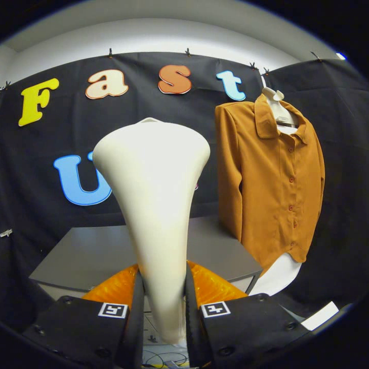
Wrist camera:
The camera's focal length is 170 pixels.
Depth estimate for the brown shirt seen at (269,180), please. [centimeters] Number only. 41.2
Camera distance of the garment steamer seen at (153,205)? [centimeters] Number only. 10.0
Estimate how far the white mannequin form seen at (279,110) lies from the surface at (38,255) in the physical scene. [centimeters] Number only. 149.1
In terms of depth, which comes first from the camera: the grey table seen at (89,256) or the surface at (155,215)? surface at (155,215)
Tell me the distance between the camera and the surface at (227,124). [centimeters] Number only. 38.7
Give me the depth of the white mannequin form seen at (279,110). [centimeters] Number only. 41.6
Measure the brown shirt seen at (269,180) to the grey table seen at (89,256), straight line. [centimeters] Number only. 51.5
